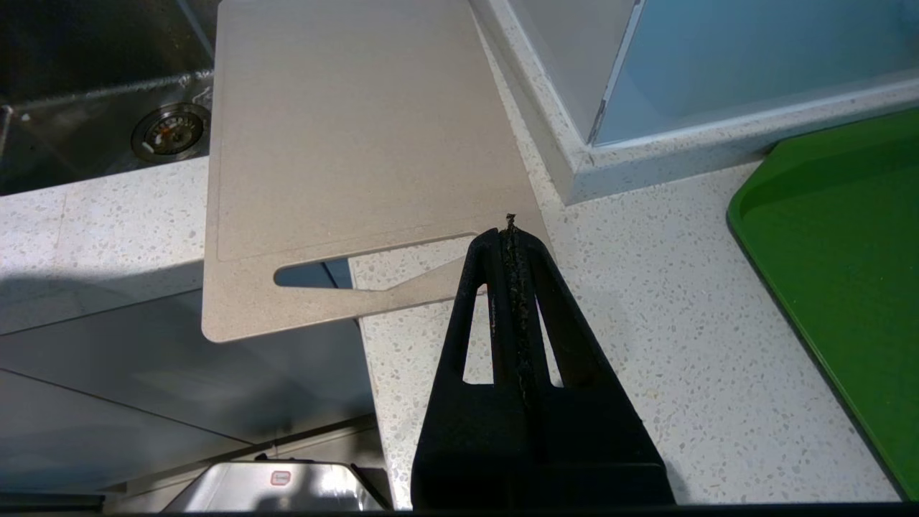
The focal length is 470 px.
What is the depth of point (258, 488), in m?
0.794
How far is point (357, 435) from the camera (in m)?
1.037
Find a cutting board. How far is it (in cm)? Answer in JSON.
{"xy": [344, 137], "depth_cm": 37.7}
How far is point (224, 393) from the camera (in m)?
0.621
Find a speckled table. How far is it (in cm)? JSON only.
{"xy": [646, 344], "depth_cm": 30.1}
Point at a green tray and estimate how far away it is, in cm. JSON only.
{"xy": [839, 266], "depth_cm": 33.0}
